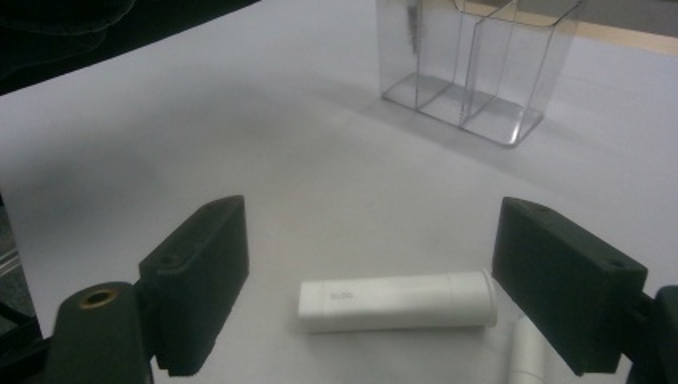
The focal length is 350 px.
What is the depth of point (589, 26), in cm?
42.3
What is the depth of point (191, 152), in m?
0.29
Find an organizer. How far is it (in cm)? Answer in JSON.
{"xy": [472, 55], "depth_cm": 22.7}
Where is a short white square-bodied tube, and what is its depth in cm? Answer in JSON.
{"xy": [434, 300], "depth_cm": 15.4}
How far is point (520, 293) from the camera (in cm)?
8.6
